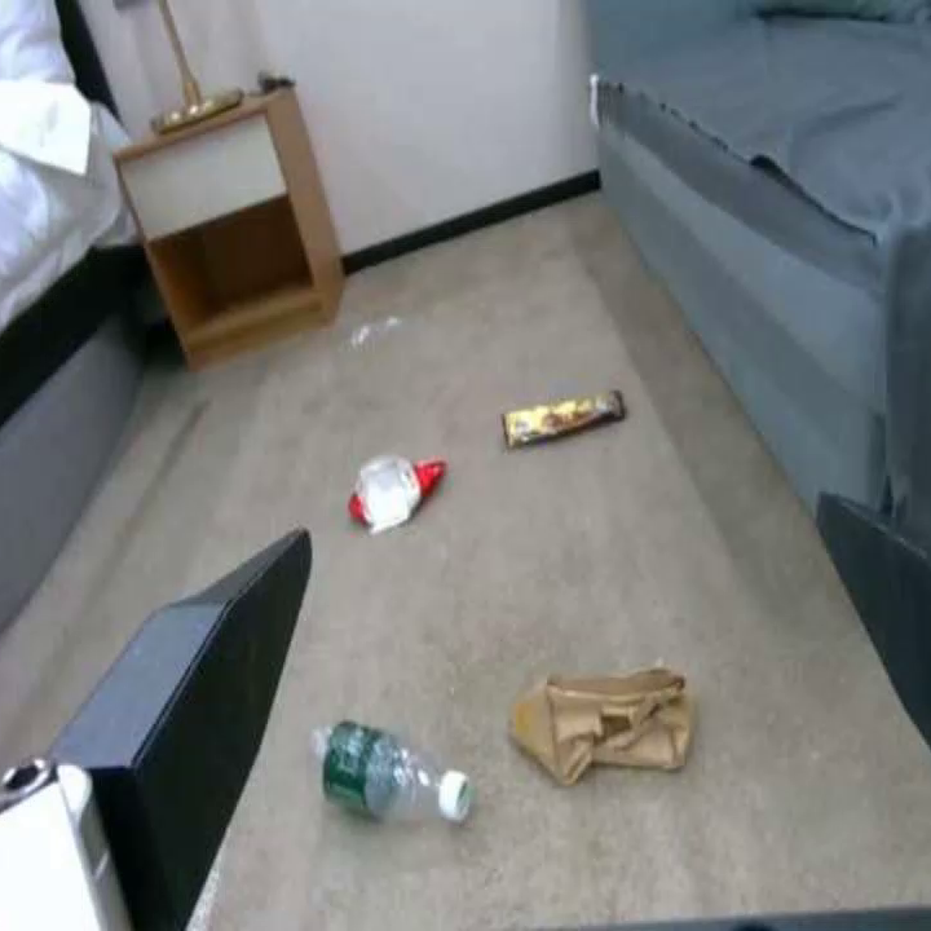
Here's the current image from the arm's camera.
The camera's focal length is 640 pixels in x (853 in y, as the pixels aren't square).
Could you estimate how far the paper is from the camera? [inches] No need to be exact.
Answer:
~24 in
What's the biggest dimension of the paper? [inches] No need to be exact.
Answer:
~7 in
